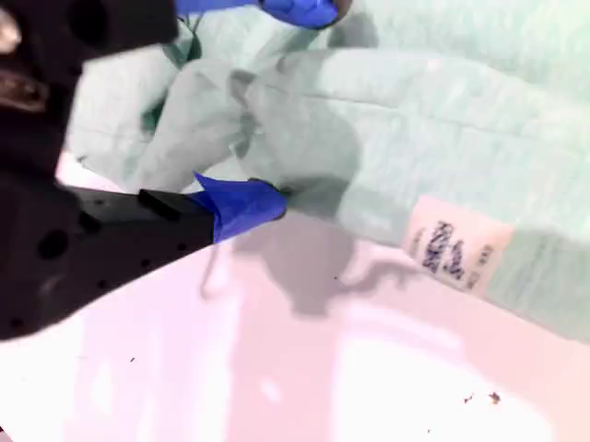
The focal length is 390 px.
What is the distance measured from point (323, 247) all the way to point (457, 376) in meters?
0.055

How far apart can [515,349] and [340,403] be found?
0.061 m

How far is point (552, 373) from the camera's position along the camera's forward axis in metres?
0.098

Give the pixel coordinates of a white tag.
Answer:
[452, 254]

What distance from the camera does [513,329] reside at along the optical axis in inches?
4.04

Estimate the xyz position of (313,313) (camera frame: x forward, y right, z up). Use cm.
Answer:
(13.3, -0.1, -3.7)

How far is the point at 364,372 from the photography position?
0.125 m

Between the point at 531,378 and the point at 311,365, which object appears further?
the point at 311,365

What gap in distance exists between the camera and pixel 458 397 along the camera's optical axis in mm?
110

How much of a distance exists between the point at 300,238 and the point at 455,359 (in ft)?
0.201

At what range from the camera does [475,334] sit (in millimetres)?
107

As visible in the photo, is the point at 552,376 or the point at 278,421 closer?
the point at 552,376

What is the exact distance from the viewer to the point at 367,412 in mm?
128

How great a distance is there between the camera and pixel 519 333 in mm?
102

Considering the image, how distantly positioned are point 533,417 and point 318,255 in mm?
73

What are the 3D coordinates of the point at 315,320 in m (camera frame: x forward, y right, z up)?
(0.133, 0.000, -0.040)

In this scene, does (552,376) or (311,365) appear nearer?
(552,376)

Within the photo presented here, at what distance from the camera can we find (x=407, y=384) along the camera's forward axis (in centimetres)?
11.8
